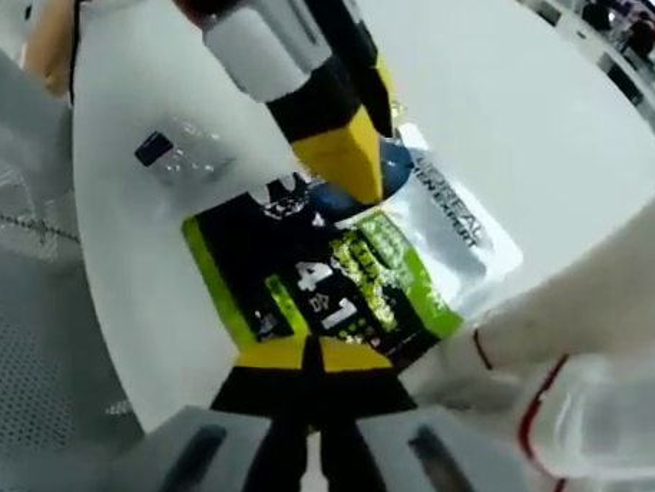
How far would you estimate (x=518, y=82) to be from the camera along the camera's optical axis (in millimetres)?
270

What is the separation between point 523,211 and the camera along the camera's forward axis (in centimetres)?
18.0

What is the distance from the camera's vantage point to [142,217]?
0.452 feet

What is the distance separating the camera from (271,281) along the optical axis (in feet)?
0.44

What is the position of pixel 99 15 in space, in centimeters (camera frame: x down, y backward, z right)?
(-30.4, -22.9, -31.6)

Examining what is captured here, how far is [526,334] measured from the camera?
3.10 inches

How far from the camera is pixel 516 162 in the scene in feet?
0.66

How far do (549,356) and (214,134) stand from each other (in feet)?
0.64

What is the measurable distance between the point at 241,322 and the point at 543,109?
365 mm

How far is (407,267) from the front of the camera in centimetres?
14.7

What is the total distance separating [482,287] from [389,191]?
0.08 meters

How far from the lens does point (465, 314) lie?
142 millimetres

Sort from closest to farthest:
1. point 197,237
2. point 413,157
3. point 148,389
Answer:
point 148,389 → point 197,237 → point 413,157

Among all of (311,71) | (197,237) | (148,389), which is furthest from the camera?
(197,237)

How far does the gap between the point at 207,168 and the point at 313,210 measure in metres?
0.07

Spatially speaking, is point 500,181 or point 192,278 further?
point 500,181

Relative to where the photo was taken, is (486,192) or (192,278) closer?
(192,278)

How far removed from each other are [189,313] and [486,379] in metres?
0.12

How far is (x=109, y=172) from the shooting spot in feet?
0.47

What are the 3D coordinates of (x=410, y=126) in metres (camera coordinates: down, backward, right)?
(-0.082, -0.194, 0.059)

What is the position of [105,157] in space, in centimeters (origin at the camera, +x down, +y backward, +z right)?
(-5.2, -14.8, -14.2)

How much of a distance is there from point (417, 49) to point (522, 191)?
180 millimetres

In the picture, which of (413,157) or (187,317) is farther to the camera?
(413,157)
